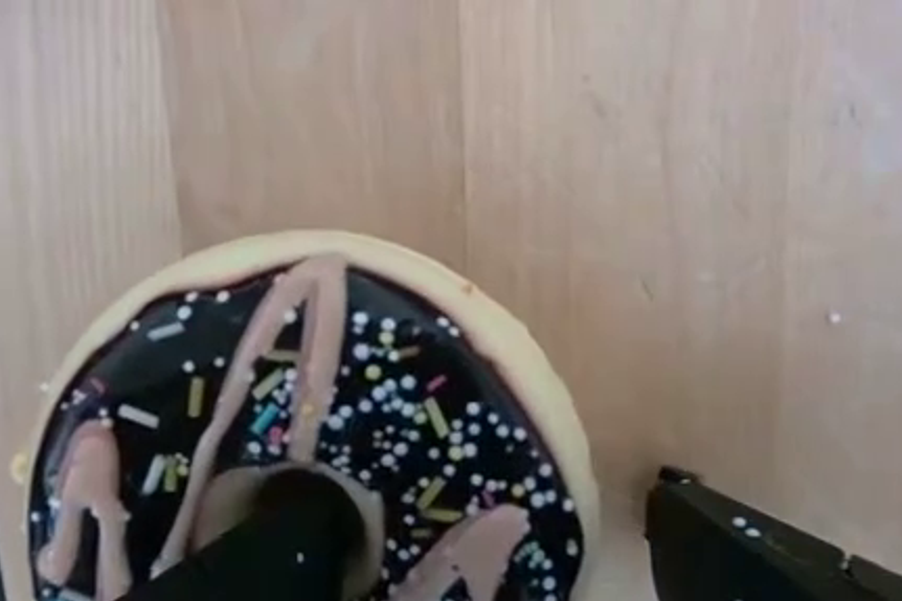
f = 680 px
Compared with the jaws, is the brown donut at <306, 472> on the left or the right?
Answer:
left
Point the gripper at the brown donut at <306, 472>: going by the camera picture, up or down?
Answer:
up
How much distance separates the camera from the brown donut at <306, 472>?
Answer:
roughly 8.2 centimetres
